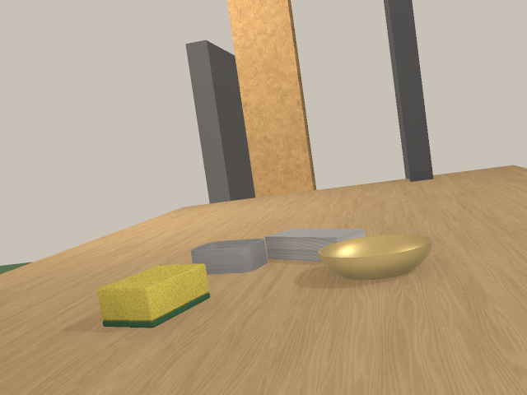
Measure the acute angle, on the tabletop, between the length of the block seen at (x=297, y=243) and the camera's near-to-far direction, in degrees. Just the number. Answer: 43
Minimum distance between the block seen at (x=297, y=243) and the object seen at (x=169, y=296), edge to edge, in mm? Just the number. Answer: 176
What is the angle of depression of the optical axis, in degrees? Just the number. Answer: 5
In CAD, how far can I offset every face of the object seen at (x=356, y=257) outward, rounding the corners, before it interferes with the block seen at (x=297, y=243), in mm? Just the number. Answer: 16
